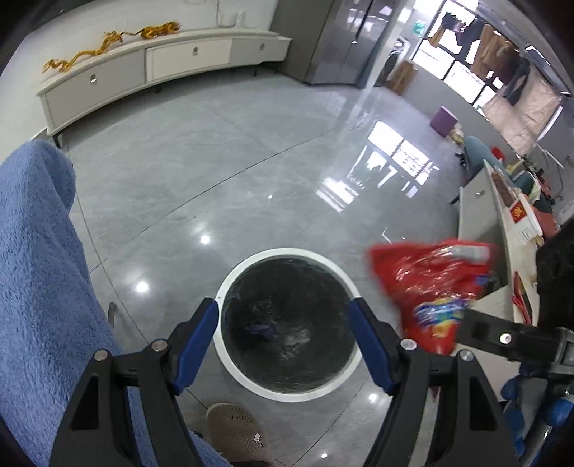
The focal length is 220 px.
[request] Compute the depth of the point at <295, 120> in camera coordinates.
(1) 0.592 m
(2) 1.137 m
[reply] (2)
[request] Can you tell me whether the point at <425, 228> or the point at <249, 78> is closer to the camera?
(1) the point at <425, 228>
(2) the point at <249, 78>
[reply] (1)
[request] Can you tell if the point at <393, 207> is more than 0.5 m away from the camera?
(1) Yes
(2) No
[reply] (1)
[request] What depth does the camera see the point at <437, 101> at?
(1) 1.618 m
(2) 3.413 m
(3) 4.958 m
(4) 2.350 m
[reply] (4)
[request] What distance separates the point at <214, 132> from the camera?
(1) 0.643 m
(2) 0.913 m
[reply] (2)
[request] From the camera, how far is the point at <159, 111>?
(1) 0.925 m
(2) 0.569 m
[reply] (1)
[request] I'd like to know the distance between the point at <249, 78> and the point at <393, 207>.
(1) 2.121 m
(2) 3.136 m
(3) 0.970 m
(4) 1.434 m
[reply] (4)
